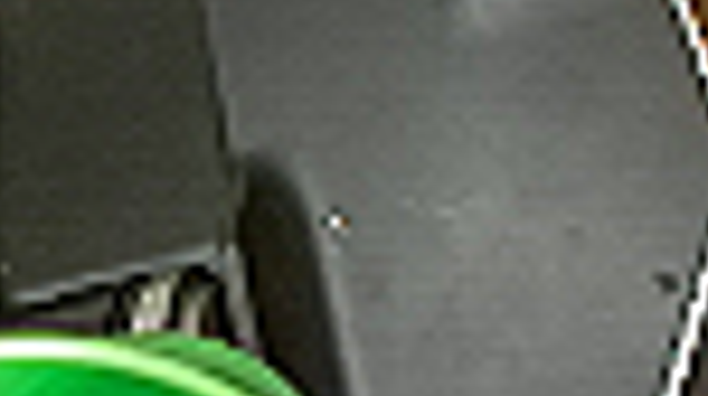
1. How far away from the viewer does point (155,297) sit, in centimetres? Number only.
37.5
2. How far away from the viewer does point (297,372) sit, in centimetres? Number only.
41.5
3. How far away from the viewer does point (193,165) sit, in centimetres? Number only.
48.7
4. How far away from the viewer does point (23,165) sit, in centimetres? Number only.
52.8
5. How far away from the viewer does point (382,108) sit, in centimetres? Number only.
43.7
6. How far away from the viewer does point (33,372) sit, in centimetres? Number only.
14.3
